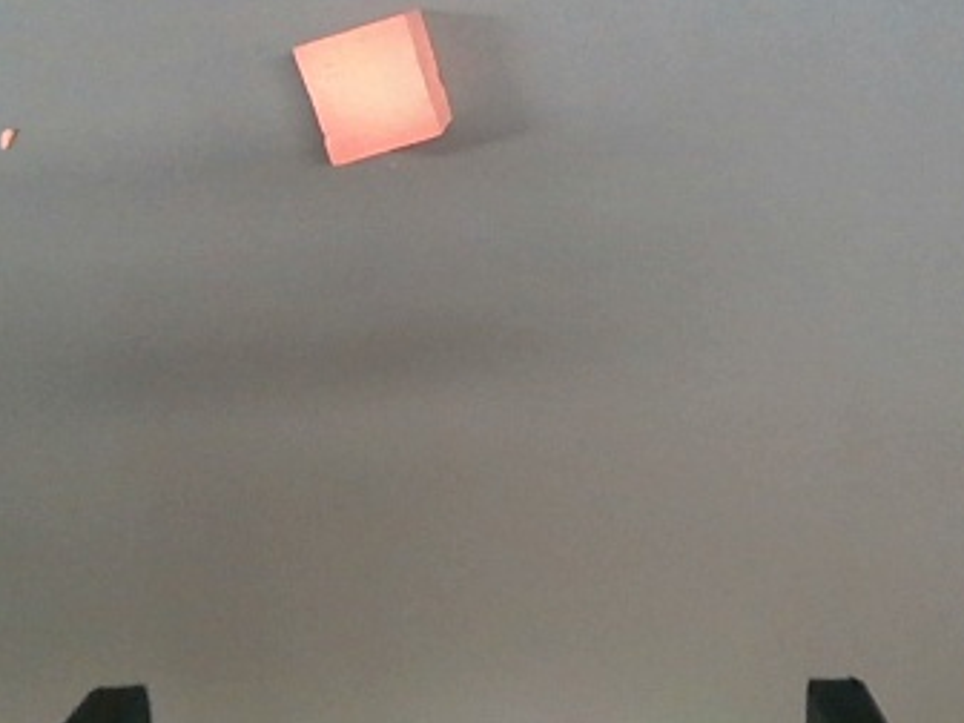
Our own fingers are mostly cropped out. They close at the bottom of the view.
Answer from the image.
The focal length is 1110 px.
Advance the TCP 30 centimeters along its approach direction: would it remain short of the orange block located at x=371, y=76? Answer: Yes
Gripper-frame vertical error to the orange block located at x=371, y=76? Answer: 12.2 centimeters up
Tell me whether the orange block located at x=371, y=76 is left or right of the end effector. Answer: Left
